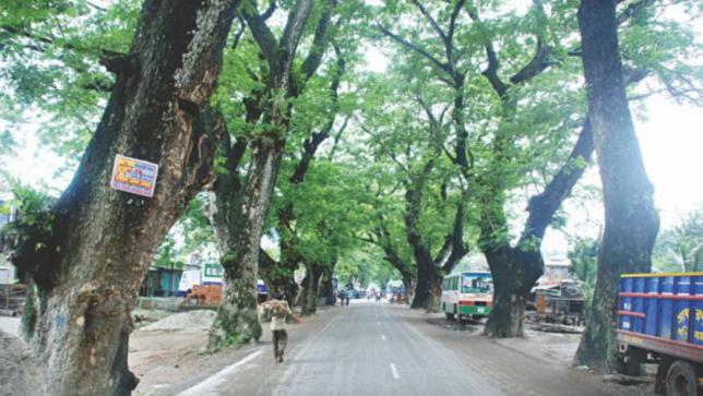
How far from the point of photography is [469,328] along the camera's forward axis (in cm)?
2772

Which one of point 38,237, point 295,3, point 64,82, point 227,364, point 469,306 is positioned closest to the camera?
point 38,237

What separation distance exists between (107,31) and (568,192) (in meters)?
14.8

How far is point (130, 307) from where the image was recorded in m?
4.91

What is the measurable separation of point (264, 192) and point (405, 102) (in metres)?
12.1

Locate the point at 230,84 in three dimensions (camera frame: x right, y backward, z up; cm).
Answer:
(-305, -1485, 287)

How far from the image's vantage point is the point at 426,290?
47938 mm

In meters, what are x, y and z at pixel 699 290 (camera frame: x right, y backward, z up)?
(4.90, -8.27, -1.31)

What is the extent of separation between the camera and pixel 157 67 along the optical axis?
4996 mm

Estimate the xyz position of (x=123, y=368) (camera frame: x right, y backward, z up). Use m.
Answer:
(-1.94, -5.01, -1.45)

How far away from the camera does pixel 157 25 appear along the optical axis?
5.07 metres

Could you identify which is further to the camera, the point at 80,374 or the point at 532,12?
the point at 532,12

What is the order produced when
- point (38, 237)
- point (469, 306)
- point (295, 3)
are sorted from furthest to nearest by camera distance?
point (469, 306)
point (295, 3)
point (38, 237)

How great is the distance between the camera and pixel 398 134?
22875 mm

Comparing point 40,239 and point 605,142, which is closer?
point 40,239

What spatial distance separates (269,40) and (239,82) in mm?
2975

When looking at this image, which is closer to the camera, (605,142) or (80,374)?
(80,374)

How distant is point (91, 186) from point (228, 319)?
12.5 m

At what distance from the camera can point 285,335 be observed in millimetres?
13344

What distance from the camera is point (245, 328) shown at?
16938mm

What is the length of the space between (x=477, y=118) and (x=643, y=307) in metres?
13.8

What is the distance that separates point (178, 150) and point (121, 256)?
3.33 ft

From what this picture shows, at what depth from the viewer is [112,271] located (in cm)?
474
